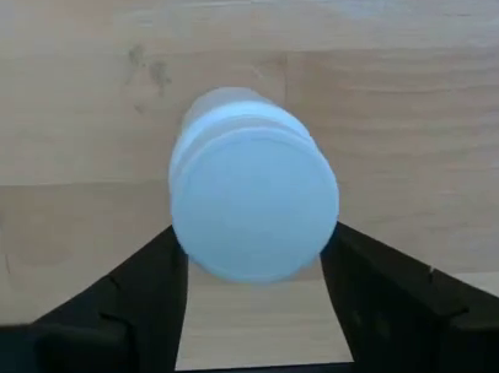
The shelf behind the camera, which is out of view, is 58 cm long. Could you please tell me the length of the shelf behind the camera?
The shelf behind the camera is 58 cm long.
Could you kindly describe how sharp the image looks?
Slightly soft and blurry
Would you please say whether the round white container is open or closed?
Closed
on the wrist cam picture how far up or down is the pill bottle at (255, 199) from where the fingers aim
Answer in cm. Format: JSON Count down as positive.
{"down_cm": -1.9}
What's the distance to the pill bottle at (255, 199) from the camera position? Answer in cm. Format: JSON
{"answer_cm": 8.7}
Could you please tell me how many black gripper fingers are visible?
Two gripper fingers
